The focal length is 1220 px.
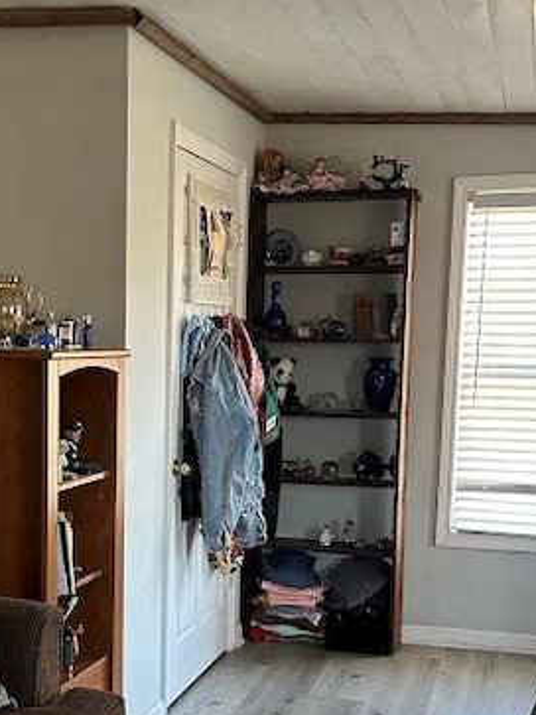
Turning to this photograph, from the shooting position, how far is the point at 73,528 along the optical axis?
387cm

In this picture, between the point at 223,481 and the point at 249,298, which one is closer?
the point at 223,481

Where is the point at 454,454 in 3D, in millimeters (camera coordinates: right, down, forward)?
(857, 456, 5785)

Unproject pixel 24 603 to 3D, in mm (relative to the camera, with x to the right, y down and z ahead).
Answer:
(-633, 640, 3103)

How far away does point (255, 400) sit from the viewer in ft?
16.3

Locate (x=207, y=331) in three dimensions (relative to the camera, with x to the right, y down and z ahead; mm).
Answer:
(-233, -93, 4750)

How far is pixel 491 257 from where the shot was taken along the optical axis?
5.73m

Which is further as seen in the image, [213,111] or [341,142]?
[341,142]

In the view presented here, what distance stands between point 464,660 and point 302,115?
2.56 metres

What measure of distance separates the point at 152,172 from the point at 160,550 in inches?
52.8

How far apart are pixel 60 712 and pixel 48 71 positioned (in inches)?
80.1

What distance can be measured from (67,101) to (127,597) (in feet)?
5.31

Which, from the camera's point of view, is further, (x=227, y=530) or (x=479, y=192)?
(x=479, y=192)

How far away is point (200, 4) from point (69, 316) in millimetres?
1002

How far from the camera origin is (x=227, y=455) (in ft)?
15.3

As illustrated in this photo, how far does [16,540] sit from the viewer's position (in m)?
3.45

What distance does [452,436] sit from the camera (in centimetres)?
577

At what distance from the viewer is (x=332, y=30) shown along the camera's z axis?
412 centimetres

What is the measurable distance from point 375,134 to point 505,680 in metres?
2.49

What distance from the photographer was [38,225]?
13.0ft

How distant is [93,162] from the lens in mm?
3896
